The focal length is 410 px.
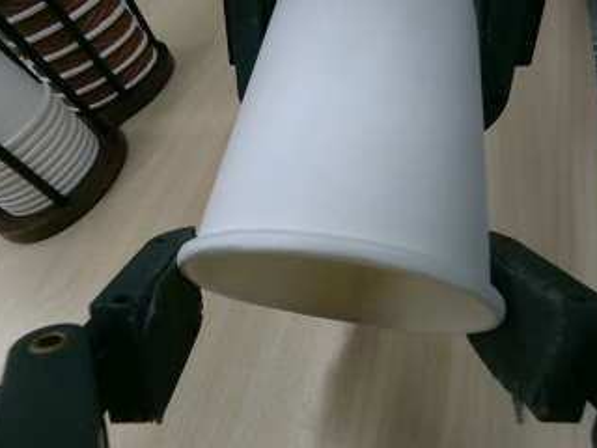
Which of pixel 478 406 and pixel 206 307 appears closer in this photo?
pixel 478 406

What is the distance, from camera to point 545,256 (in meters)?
0.142

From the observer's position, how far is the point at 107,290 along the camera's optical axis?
0.071 metres

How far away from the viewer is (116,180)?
26.6 centimetres

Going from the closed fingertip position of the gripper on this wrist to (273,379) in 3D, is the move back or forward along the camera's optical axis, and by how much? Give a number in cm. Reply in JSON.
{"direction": "forward", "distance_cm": 3.6}

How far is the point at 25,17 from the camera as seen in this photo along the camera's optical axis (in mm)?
252

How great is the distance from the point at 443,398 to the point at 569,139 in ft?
0.385

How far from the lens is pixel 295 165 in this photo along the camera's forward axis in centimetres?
6.4

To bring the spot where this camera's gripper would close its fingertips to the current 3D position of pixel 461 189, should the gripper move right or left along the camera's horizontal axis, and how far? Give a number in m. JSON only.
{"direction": "right", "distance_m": 0.018}

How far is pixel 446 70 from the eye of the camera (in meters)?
0.073

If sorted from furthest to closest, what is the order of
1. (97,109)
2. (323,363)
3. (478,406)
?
(97,109) > (323,363) > (478,406)

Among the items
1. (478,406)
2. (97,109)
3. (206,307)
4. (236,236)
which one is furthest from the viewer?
(97,109)

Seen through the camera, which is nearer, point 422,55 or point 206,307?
point 422,55

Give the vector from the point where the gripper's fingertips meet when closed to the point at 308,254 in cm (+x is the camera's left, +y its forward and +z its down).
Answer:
(0.7, -5.6, -0.3)

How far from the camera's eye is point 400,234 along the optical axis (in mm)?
59

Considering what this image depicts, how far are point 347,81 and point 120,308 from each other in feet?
0.174

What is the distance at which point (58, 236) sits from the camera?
25.2 centimetres

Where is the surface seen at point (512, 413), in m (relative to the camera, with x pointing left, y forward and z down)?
(-0.063, 0.119, 0.056)

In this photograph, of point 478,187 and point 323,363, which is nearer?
point 478,187

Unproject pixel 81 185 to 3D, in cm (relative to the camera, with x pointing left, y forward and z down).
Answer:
(13.7, 25.3, -2.4)

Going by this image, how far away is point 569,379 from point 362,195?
0.047m

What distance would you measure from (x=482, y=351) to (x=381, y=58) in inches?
2.50

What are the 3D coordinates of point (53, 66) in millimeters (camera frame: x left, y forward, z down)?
(170, 276, -109)

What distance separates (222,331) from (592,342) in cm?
13.4

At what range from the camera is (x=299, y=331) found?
15.7 cm

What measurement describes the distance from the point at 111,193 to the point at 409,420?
22.1 cm

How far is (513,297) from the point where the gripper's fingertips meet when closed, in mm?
50
